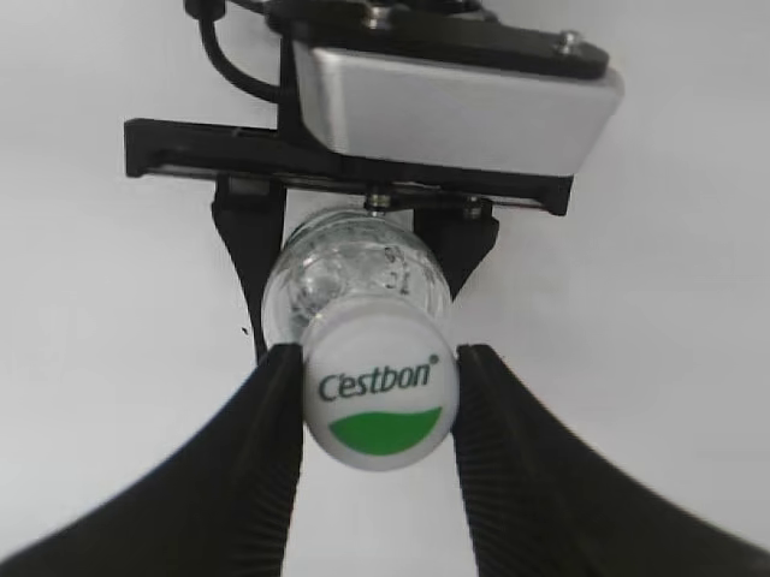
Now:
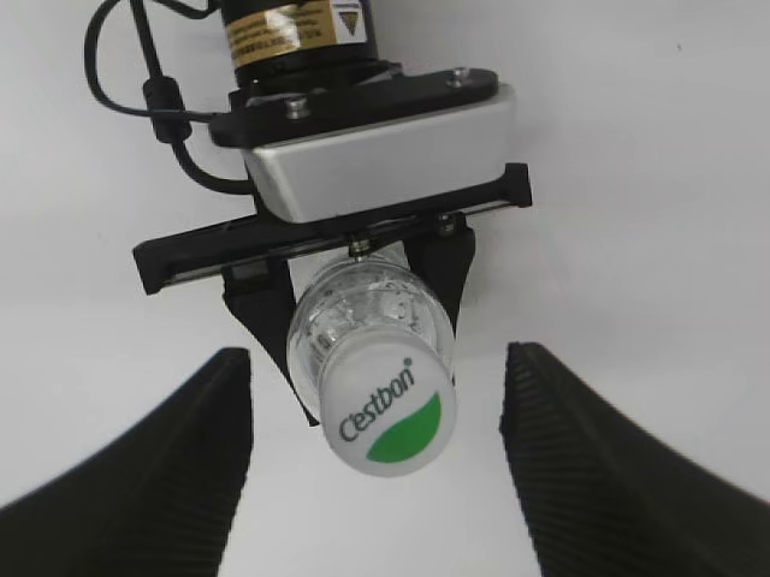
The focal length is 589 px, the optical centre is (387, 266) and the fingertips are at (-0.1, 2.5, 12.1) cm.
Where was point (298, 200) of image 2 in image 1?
[348, 125]
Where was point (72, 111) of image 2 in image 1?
out of view
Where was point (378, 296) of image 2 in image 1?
[370, 257]
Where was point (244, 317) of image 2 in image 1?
[227, 236]
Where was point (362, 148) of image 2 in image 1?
[439, 89]
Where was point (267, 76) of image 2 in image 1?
out of view
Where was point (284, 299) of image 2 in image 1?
[274, 230]
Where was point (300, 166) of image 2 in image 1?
[362, 86]
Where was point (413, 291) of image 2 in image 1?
[416, 265]
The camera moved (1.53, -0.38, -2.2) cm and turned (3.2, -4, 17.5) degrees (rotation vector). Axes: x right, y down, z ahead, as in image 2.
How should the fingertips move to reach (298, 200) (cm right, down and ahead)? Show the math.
Match in image 1: (348, 125)
Lens distortion: small
Without the rotation = (348, 125) rotated by (-3.2, 4, -17.5) degrees = (354, 171)
Disparity in x = 354 - 298 = 56 px
Pixels from centre = 354 - 387 = -33 px
Depth = (focal length * move right - pixels from centre * move ahead) / disparity = (589 * 1.53 - (-33) * (-2.2)) / 56 = (901.17 - 72.6) / 56 = 828.57 / 56 = 14.8 cm
Right of the camera = (x - centre x) * depth / focal length = (298 - 387) * 14.8 / 589 = -2.2 cm
Down from the camera = (y - centre y) * depth / focal length = (200 - 266) * 14.8 / 589 = -1.7 cm
Offset = (right, down, depth) - fingertips = (-2.2, -1.7, 14.8) - (-0.1, 2.5, 12.1) = (-2.1, -4.2, 2.7) cm
Between the fingers? no
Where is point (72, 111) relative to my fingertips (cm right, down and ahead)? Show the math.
Match in image 1: out of view, so can't triangulate
Depth ≈ 29.5 cm
Right of the camera ≈ -15.6 cm
Down from the camera ≈ -7.7 cm
Offset = (right, down, depth) - fingertips = (-15.6, -7.7, 29.5) - (-0.1, 2.5, 12.1) = (-15.5, -10.2, 17.4) cm
Between the fingers? no
